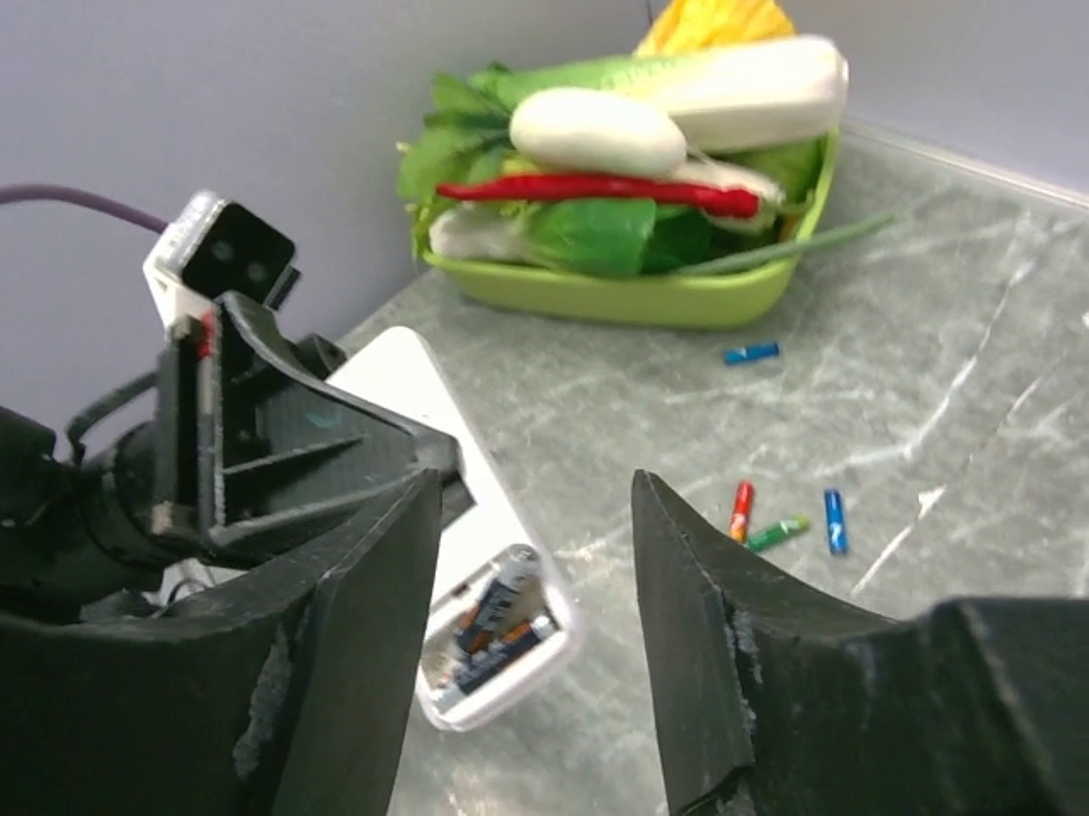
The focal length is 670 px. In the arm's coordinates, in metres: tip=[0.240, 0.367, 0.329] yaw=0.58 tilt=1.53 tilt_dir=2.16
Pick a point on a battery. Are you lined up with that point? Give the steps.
Battery: at (482, 621)
Where the gripper would land if lowered vertically: (699, 752)
Offset right in the picture ≈ -0.032 m
Offset up in the picture ≈ -0.009 m (as if seen from straight overhead; perspective puts the point's pixel above the landing spot)
Picture right, in the arm's axes = (cos(yaw), sin(yaw)) = (cos(0.58), sin(0.58)) = (0.836, 0.548)
Picture up, in the arm's axes = (-sin(yaw), cos(yaw)) = (-0.548, 0.836)
Move = offset right * picture right + offset up * picture up = -0.032 * (0.836, 0.548) + (-0.009) * (-0.548, 0.836) = (-0.022, -0.025) m
New position = tip + move = (0.240, 0.367) + (-0.022, -0.025) = (0.218, 0.342) m
Distance to move = sqrt((-0.022)^2 + (-0.025)^2) = 0.033 m
Lined up (within 0.02 m)? 0.033 >= 0.02, so no
